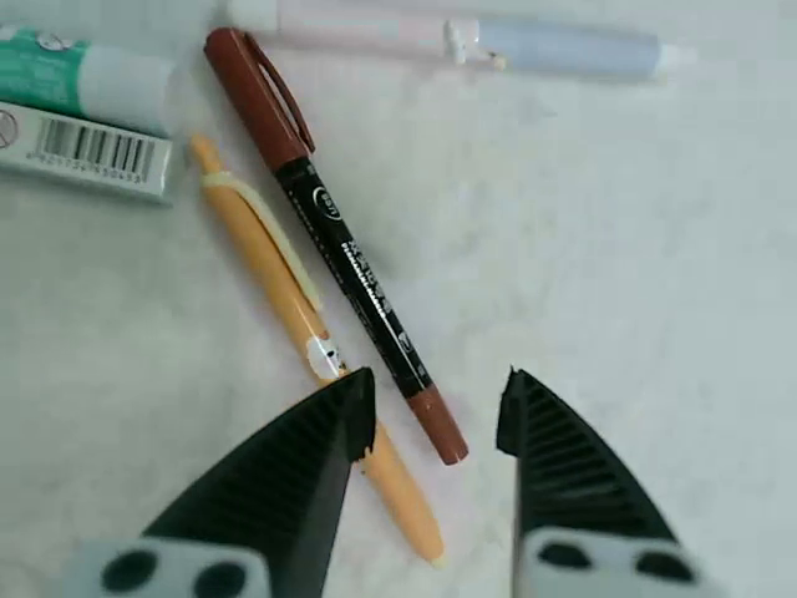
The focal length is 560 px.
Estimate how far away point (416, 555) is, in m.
0.184
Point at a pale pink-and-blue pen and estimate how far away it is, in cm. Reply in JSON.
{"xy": [498, 42], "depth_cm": 18.8}
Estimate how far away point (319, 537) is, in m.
0.098
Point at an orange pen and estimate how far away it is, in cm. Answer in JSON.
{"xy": [300, 324], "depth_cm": 17.3}
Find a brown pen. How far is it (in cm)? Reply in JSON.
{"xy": [338, 262], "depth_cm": 17.4}
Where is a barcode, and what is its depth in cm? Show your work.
Pixel: (87, 125)
Endpoints: (91, 167), (99, 129)
Apparent span = sqrt((99 - 91)^2 + (167 - 129)^2) = 39 px
Actual span ≈ 1.1 cm
Depth = focal length * actual span / apparent span = 560 * 1.1 / 39 = 15.8 cm
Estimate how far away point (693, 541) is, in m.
0.199
